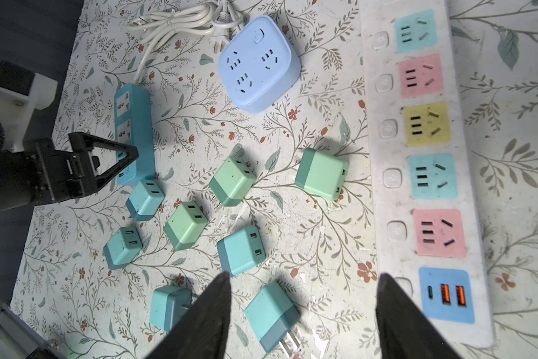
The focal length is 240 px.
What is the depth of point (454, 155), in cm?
19.6
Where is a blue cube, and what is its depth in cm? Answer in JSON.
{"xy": [123, 246], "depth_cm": 35.7}
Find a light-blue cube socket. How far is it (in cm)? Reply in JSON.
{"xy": [260, 66], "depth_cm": 29.7}
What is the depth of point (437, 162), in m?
0.200
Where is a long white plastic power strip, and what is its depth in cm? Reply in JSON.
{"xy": [417, 142], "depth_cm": 20.9}
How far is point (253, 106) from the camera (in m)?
0.305
